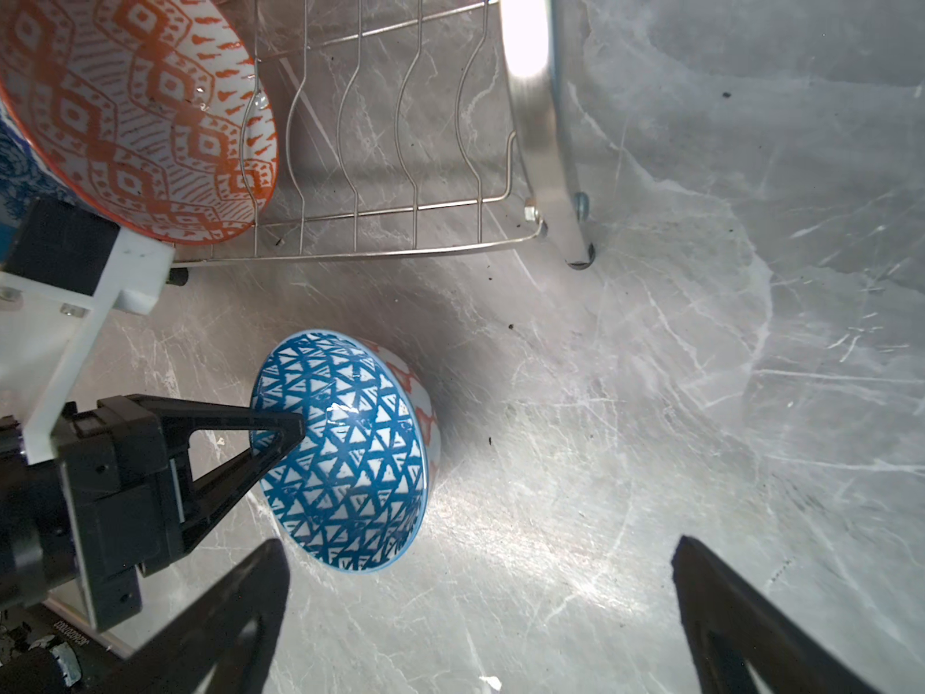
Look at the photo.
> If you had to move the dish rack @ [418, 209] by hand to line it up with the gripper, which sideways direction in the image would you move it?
right
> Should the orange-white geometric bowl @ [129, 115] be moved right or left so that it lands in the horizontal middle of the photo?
right
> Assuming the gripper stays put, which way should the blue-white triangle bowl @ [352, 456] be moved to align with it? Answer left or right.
right
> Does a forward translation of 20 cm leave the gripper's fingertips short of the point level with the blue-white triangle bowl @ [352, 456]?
no
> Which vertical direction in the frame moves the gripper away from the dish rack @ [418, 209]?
down
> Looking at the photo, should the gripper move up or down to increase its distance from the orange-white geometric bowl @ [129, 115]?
down
